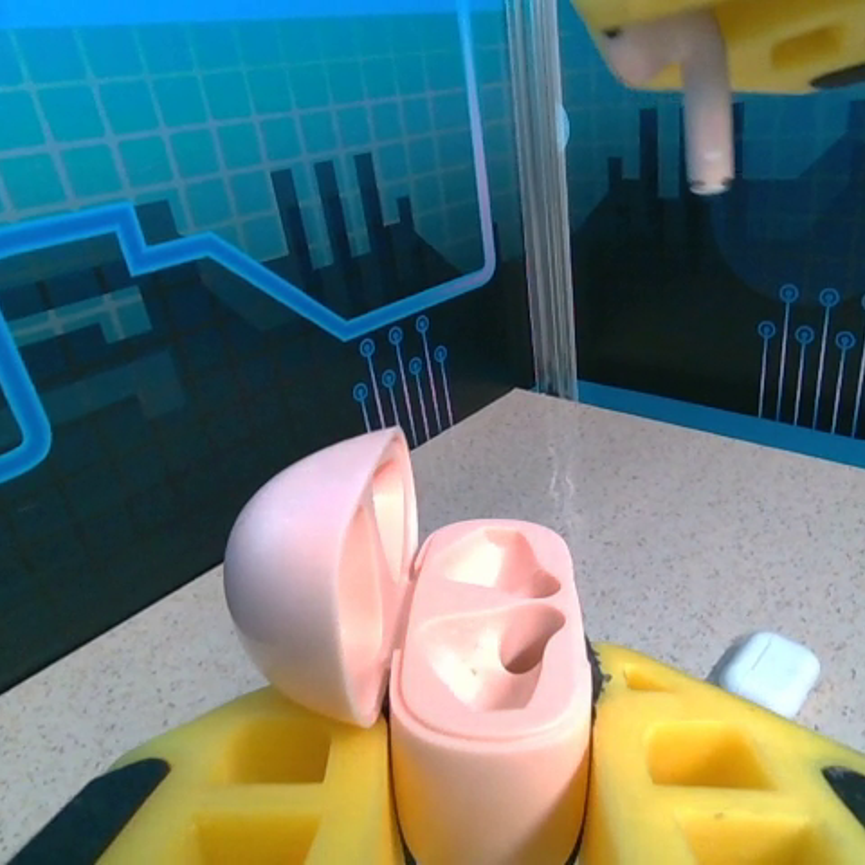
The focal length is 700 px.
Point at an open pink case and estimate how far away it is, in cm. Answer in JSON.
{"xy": [492, 676], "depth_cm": 7.3}
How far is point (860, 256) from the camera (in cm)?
60.9
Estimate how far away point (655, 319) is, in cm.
77.4
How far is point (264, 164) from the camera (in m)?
0.553
